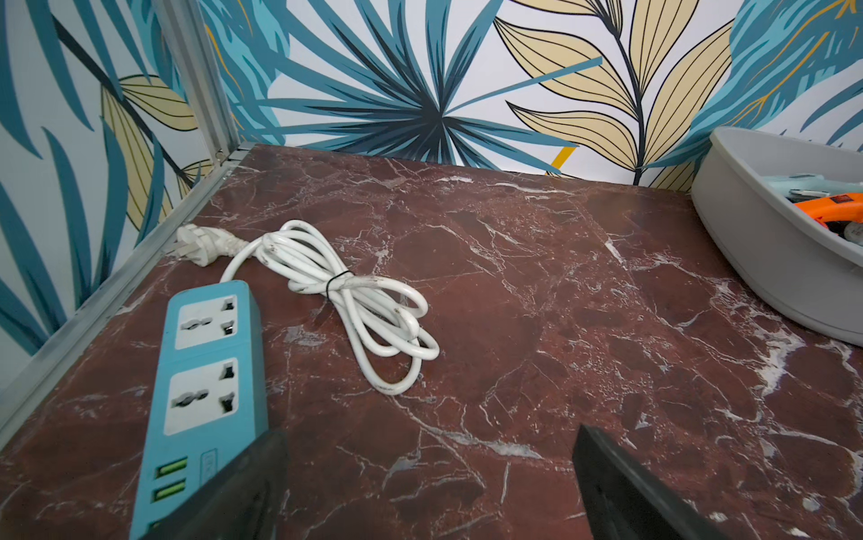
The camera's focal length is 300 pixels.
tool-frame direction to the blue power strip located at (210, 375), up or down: down
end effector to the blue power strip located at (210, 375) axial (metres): 0.070
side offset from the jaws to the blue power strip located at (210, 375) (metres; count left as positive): 0.130
